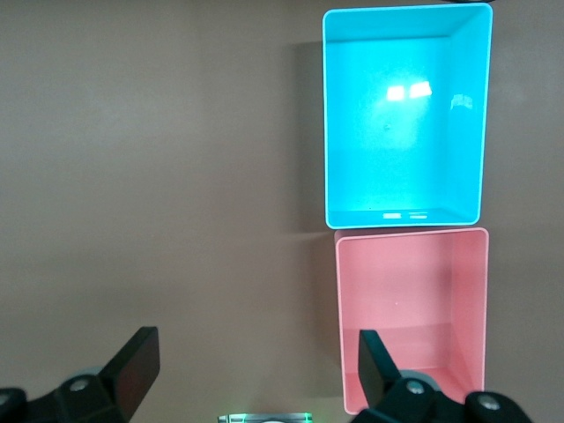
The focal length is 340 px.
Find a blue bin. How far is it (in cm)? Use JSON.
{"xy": [406, 68], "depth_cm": 58.6}
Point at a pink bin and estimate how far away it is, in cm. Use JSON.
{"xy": [414, 286], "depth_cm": 64.5}
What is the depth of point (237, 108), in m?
0.603
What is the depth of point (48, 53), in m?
0.595
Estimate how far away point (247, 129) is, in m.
0.608
